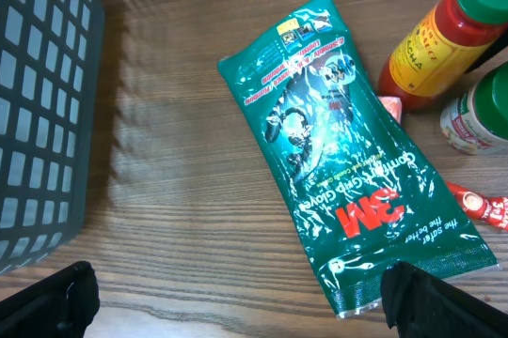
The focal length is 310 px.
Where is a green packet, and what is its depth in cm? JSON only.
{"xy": [378, 215], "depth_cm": 27.2}
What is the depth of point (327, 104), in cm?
29.3
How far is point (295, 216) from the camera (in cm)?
30.7
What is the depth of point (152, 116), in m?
0.363
